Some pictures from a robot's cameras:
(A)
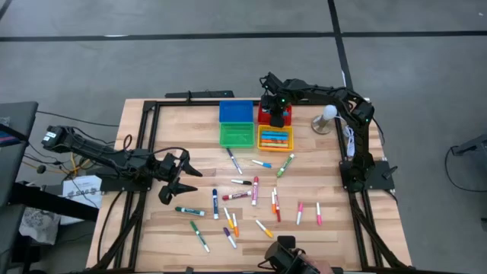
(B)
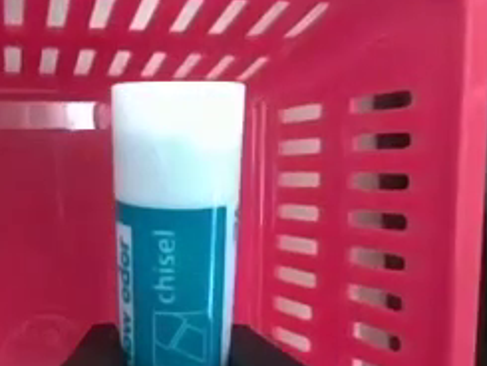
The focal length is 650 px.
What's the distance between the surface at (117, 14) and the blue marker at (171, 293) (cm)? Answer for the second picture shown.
4.9 centimeters
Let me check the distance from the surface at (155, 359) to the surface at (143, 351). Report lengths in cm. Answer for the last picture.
0.2 centimeters
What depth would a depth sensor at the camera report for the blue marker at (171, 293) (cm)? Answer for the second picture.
8.2 centimeters
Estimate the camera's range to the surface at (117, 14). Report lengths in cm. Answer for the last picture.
10.6 centimeters
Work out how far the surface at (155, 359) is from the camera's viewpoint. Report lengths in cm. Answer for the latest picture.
8.4 centimeters
